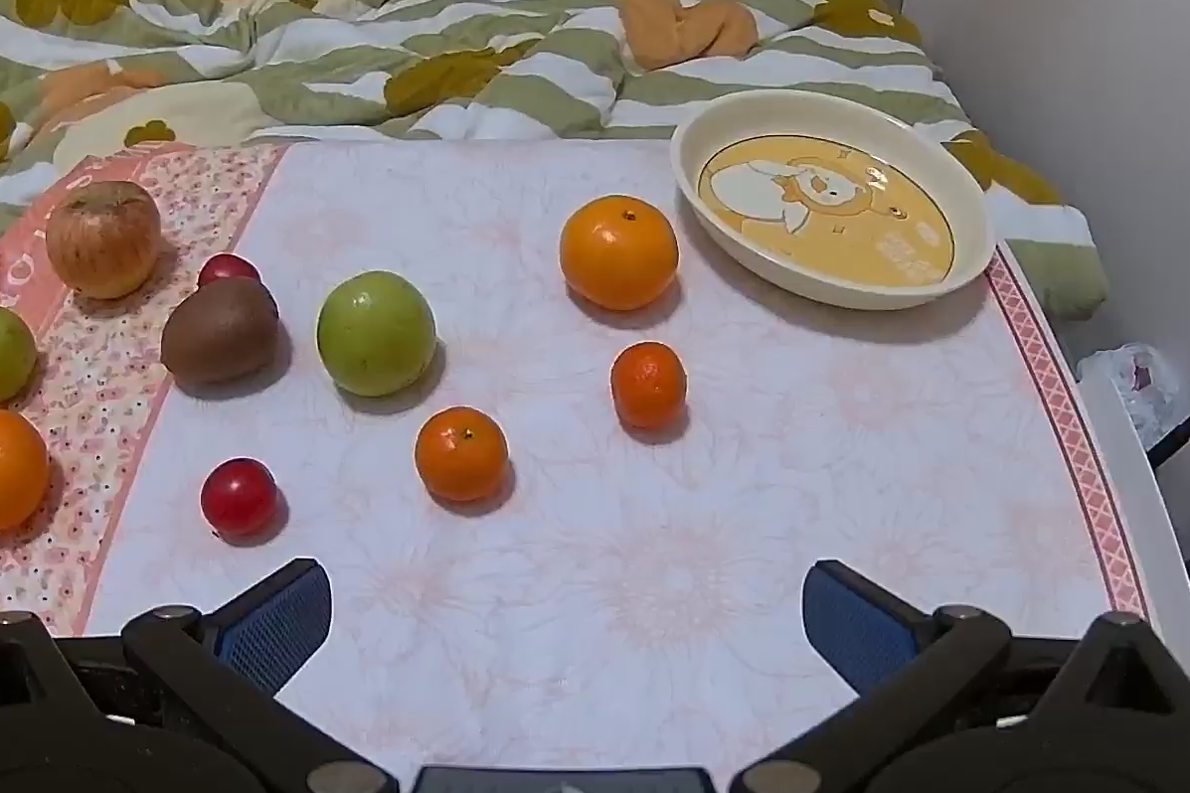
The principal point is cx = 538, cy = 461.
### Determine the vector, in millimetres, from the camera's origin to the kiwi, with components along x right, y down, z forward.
(-156, -27, 317)

